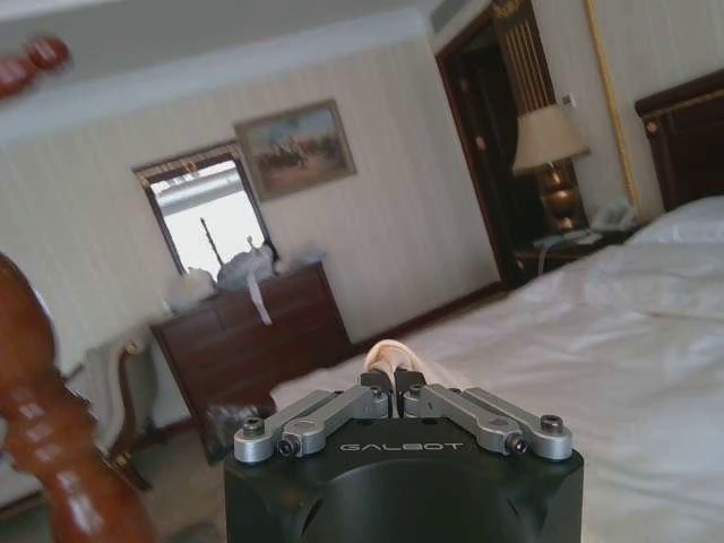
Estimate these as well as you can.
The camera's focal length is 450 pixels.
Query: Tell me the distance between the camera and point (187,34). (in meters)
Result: About 2.78 m.
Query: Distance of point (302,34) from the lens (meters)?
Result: About 3.40 m.
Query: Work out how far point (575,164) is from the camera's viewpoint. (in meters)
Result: About 2.75 m.
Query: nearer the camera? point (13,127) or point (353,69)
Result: Point (13,127).
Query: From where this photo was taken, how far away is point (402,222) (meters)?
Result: About 3.75 m.
